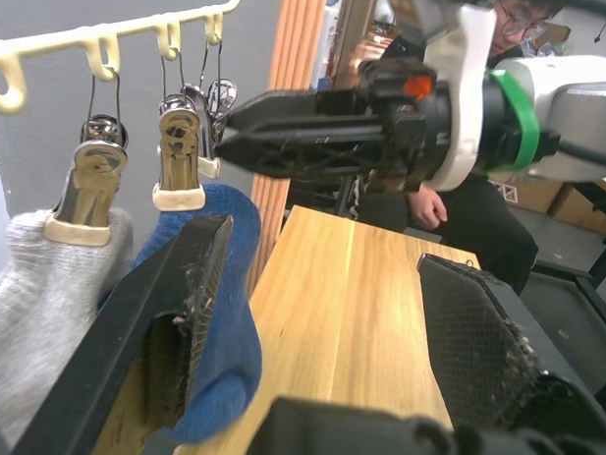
Relative to the camera, the spot at [449, 185] sits at a depth of 182 millimeters.
The camera is separated from the spot at [372, 382] by 371 millimeters.
Relative to the camera, the spot at [376, 282] is deeper than the spot at [264, 104] by 332 millimeters.
The depth of the spot at [379, 378] is 375 millimeters.
From the lens, the spot at [269, 12] is about 406 millimeters away.
